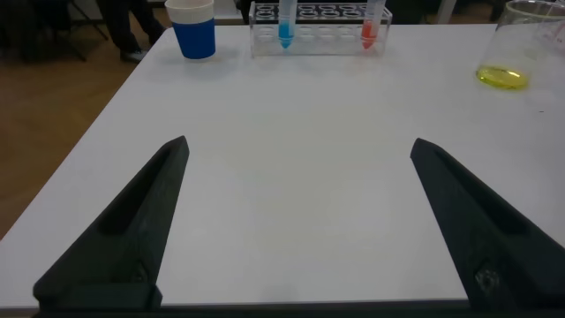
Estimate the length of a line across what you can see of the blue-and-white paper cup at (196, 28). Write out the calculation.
Actual size ~ 6.3 cm
Opposite edges: (174, 30), (214, 28)
Size in the image = sqrt((214 - 174)**2 + (30 - 28)**2) = 40 px
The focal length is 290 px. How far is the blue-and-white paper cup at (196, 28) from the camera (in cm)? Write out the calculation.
Depth = focal length * actual size / size in the image = 290 * 6.3 / 40 = 45.7 cm
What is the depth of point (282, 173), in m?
0.307
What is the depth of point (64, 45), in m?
2.325
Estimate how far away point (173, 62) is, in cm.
50.0
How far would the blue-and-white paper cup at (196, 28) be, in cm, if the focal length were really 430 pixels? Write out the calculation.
Depth = focal length * actual size / size in the image = 430 * 6.3 / 40 = 67.7 cm
